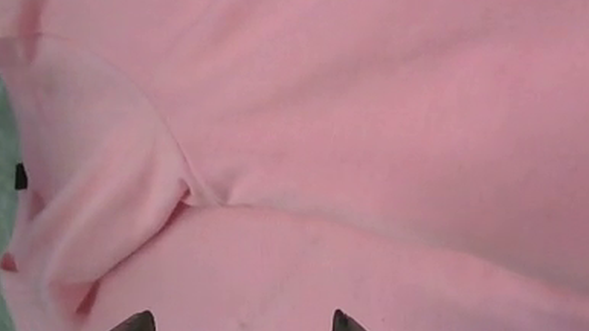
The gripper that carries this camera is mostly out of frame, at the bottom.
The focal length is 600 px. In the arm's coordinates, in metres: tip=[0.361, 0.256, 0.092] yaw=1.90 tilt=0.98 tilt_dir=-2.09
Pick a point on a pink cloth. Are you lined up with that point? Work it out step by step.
Pink cloth: at (502, 101)
Going straight down, the gripper lands at: (407, 277)
Gap right in the image ≈ 0.028 m
Gap up in the image ≈ 0.057 m
Image right, in the arm's axes = (cos(yaw), sin(yaw)) = (cos(1.90), sin(1.90)) = (-0.323, 0.946)
Image up, in the arm's axes = (-sin(yaw), cos(yaw)) = (-0.946, -0.323)
Move = gap right × image right + gap up × image up = 0.028 × (-0.323, 0.946) + 0.057 × (-0.946, -0.323) = (-0.063, 0.008) m
Target = tip + move = (0.361, 0.256) + (-0.063, 0.008) = (0.298, 0.264) m
Length of the move = √((-0.063)² + 0.008²) = 0.064 m
Lined up (within 0.02 m)? 0.064 ≥ 0.02, so no
